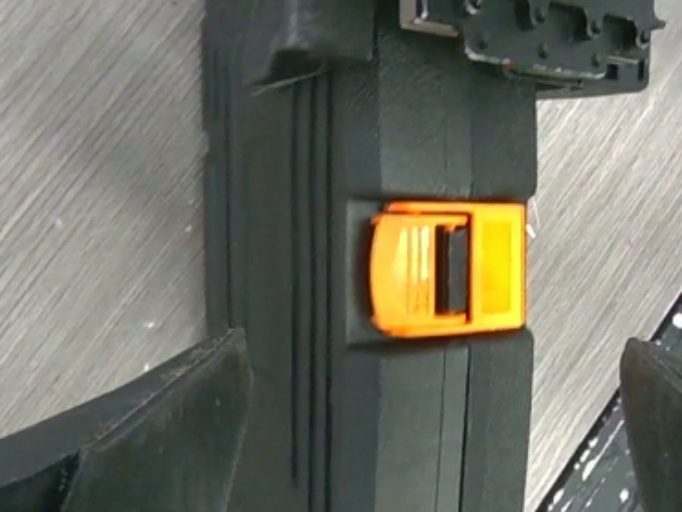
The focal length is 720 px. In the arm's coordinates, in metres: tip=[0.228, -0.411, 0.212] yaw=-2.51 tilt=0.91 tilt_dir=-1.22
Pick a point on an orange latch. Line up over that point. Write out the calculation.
Orange latch: at (446, 257)
Going straight down, the gripper lands at: (378, 326)
Error right in the picture ≈ 0.019 m
Error up in the picture ≈ 0.019 m
Picture right, in the arm's axes = (cos(yaw), sin(yaw)) = (cos(-2.51), sin(-2.51)) = (-0.807, -0.590)
Picture up, in the arm's axes = (-sin(yaw), cos(yaw)) = (0.590, -0.807)
Move = error right * picture right + error up * picture up = 0.019 * (-0.807, -0.590) + 0.019 * (0.590, -0.807) = (-0.004, -0.027) m
Target = tip + move = (0.228, -0.411) + (-0.004, -0.027) = (0.224, -0.438) m
Length of the move = sqrt((-0.004)^2 + (-0.027)^2) = 0.027 m
Lined up to begin with (within 0.02 m)? 0.027 >= 0.02, so no
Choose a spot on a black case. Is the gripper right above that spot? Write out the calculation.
Black case: at (380, 492)
Going straight down, the gripper lands at: (378, 326)
Error right in the picture ≈ 0.002 m
Error up in the picture ≈ -0.046 m
Picture right, in the arm's axes = (cos(yaw), sin(yaw)) = (cos(-2.51), sin(-2.51)) = (-0.807, -0.590)
Picture up, in the arm's axes = (-sin(yaw), cos(yaw)) = (0.590, -0.807)
Move = error right * picture right + error up * picture up = 0.002 * (-0.807, -0.590) + (-0.046) * (0.590, -0.807) = (-0.029, 0.036) m
Target = tip + move = (0.228, -0.411) + (-0.029, 0.036) = (0.199, -0.375) m
Length of the move = sqrt((-0.029)^2 + 0.036^2) = 0.046 m
Lined up (within 0.02 m)? 0.046 >= 0.02, so no
